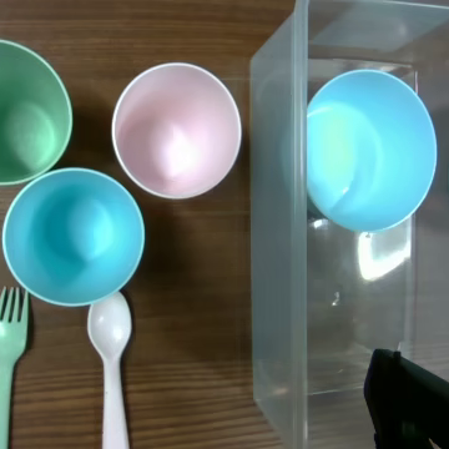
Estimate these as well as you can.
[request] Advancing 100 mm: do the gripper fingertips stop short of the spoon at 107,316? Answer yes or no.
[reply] yes
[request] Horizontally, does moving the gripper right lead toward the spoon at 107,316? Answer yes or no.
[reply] no
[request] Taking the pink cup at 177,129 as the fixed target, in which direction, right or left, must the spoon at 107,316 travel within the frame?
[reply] right
